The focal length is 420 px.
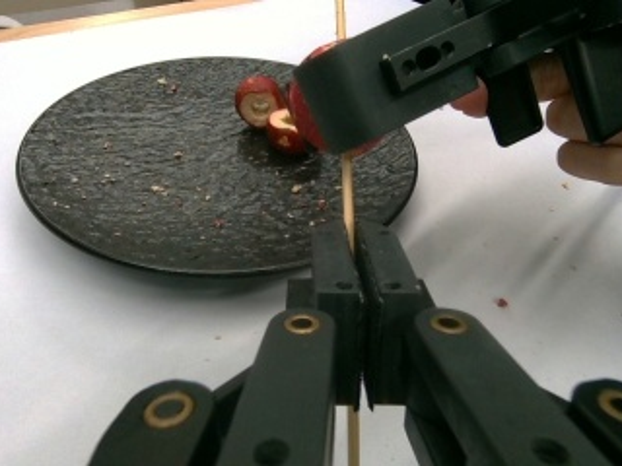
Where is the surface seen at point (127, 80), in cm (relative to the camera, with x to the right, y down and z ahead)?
(-12.0, -10.0, 27.3)

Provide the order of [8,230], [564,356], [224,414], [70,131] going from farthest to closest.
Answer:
[70,131] > [8,230] > [564,356] > [224,414]

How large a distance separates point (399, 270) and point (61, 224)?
15.0cm

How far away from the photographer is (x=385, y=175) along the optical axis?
0.748 ft

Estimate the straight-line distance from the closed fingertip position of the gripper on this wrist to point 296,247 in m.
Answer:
0.072

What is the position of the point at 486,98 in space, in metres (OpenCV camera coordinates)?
(0.061, -0.047, 0.147)

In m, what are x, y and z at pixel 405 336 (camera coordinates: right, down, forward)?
(0.017, 0.019, 0.075)

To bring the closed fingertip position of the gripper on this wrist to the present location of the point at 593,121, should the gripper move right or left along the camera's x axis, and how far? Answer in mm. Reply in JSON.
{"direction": "right", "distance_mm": 66}

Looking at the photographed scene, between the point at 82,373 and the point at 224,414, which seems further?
the point at 82,373

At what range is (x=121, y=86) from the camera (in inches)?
10.55

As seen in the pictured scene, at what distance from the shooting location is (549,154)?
0.966ft

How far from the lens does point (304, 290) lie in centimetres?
8.9

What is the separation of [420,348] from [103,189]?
18.4 cm

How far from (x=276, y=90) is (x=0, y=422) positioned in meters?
0.207

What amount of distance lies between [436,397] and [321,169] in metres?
0.187

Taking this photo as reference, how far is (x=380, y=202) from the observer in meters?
0.209

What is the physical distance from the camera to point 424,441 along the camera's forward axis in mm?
70

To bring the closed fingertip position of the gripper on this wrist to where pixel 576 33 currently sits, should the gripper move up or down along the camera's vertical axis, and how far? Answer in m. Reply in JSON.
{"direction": "up", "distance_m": 0.057}

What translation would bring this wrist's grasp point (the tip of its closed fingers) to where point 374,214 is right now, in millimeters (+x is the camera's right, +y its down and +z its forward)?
(21, -16, 88)

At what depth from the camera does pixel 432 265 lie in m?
0.208

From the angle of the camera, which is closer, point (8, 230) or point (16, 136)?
point (8, 230)

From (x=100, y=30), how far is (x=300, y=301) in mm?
401

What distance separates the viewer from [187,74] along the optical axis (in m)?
0.290

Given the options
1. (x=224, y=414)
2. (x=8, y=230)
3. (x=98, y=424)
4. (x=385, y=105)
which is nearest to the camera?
(x=224, y=414)

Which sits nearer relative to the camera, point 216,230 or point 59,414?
point 59,414

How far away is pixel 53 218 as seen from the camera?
0.574ft

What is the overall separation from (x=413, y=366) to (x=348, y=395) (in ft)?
0.046
